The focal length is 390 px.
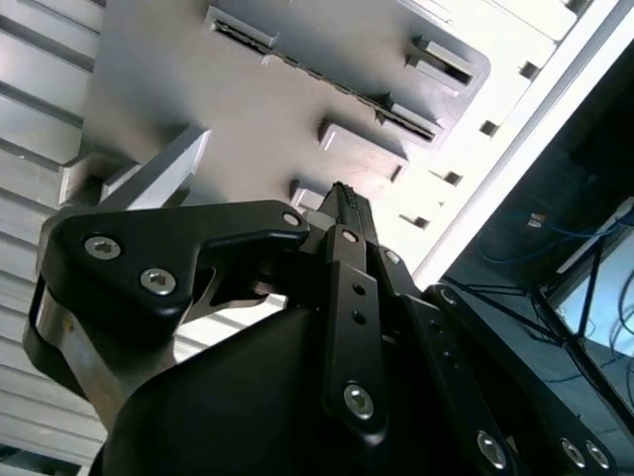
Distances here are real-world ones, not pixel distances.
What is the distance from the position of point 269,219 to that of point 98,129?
0.20m

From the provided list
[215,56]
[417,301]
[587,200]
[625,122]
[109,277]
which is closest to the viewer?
[109,277]

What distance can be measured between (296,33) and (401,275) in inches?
6.62

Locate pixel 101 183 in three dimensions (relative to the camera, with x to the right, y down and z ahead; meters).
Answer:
(-0.143, -0.034, 0.261)

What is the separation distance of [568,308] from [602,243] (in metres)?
0.25

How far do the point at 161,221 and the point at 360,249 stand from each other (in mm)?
58

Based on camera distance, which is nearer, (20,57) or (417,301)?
(417,301)

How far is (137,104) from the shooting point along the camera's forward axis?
0.25 m

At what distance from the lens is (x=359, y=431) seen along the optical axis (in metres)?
0.06

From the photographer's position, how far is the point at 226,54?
231 mm

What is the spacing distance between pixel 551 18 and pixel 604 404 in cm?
102.3

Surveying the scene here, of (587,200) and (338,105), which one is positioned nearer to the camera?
(338,105)

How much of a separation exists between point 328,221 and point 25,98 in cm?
23.9

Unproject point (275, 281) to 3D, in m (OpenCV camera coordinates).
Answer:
(-0.012, 0.013, 0.114)

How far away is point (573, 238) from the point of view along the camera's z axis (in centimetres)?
122.8

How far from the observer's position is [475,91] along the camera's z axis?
23.9cm

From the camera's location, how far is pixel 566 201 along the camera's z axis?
1.19 metres

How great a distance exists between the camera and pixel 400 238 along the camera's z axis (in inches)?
11.79

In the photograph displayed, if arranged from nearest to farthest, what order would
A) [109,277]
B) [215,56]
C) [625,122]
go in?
[109,277], [215,56], [625,122]

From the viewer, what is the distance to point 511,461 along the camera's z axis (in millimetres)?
67

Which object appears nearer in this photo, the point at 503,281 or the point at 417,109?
the point at 417,109

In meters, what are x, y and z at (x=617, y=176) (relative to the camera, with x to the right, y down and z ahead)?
(0.882, -0.172, 1.133)

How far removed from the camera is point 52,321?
8.0 cm
